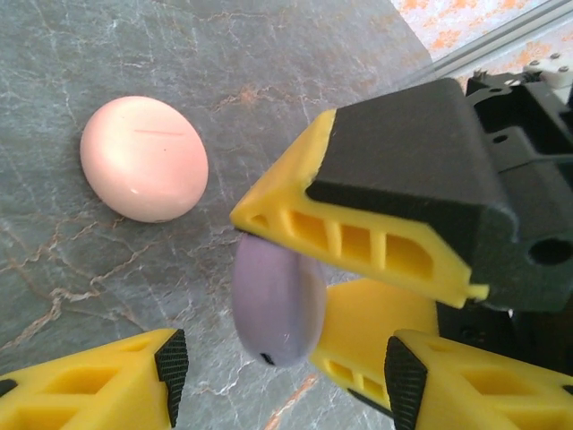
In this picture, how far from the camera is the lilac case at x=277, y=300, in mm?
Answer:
around 91 millimetres
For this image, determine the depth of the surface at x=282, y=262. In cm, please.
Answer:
around 9.2 centimetres
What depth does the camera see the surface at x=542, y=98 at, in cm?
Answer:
around 8.5 centimetres
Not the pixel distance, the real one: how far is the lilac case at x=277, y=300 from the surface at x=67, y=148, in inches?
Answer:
around 3.8 inches
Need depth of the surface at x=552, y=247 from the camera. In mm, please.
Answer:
around 58 millimetres
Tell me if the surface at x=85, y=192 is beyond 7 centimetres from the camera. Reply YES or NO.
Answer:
YES
